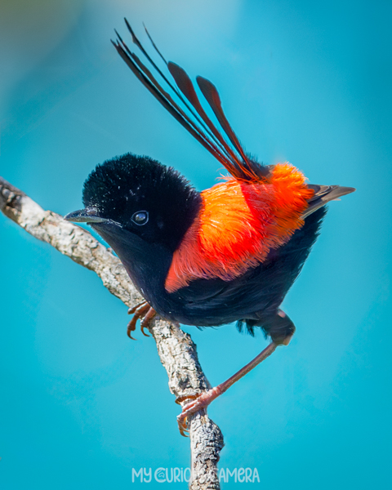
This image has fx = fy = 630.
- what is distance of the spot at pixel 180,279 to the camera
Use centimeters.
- about 12.8 cm
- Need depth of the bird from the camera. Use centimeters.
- about 13.0 cm
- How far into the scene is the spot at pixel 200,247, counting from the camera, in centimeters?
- about 12.7 cm
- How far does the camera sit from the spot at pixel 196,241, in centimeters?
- about 12.9 cm
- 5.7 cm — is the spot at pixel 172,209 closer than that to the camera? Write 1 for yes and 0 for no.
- 0
